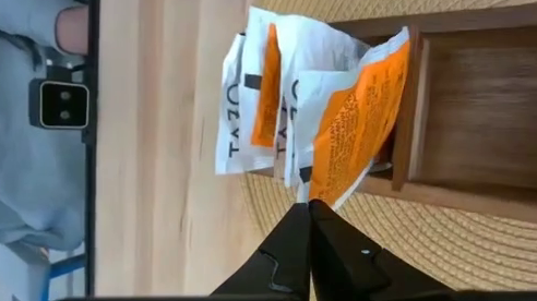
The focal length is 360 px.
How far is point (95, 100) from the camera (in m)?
0.359
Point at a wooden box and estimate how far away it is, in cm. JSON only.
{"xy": [512, 149], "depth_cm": 16.6}
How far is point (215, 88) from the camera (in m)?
0.275
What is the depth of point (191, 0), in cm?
28.3
